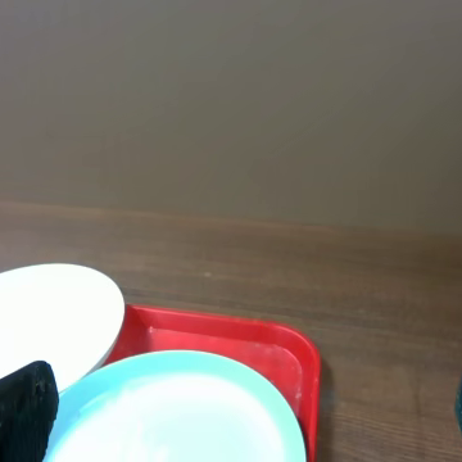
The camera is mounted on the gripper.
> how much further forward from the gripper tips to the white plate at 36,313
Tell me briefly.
Around 26.1 centimeters forward.
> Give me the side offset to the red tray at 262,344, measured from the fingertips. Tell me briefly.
Just about 0.4 centimeters to the right.
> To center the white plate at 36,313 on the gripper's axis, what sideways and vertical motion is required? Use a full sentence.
Move the gripper 21.7 centimeters to the left and 17.2 centimeters down.
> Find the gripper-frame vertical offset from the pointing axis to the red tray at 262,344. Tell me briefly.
It's 18.2 centimeters down.
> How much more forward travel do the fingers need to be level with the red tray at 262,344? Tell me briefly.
23.1 centimeters or so.
